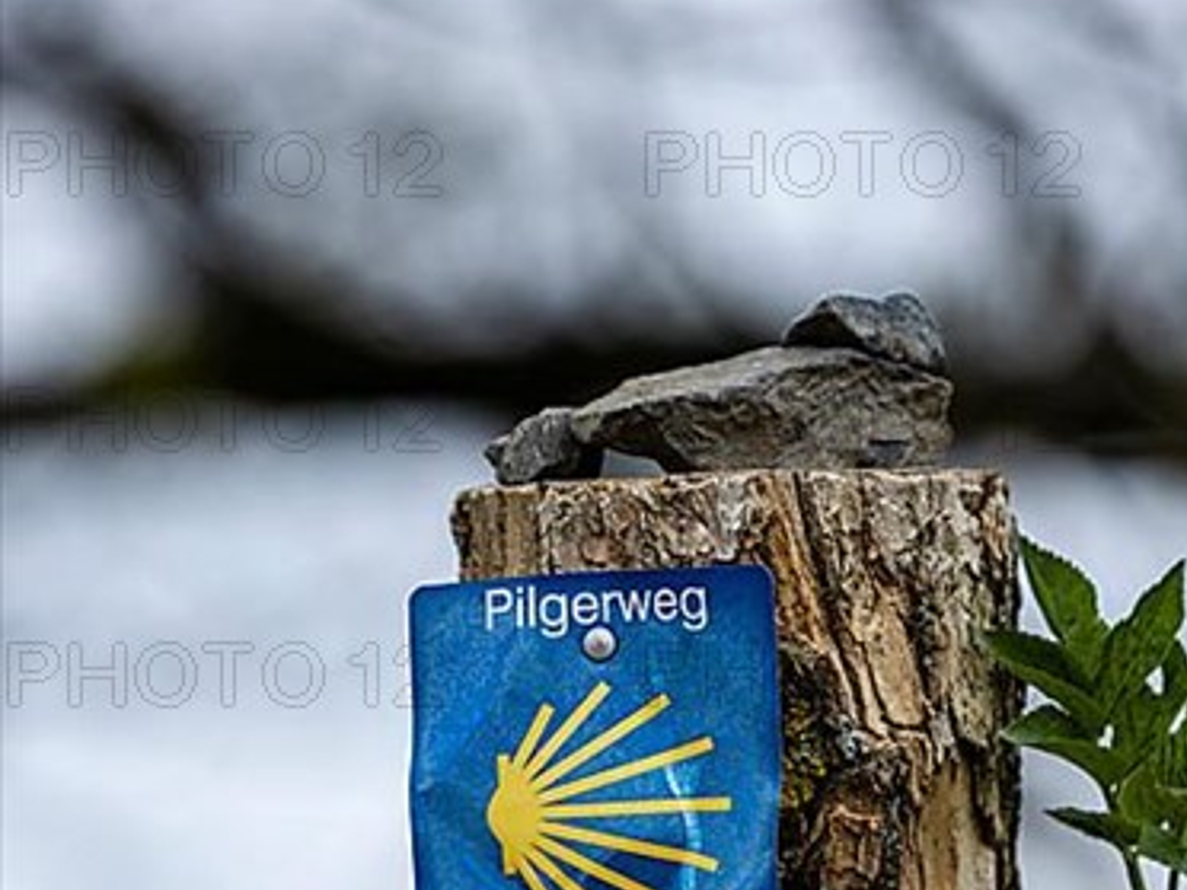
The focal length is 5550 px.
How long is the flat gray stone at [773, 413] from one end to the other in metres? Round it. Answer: 0.1
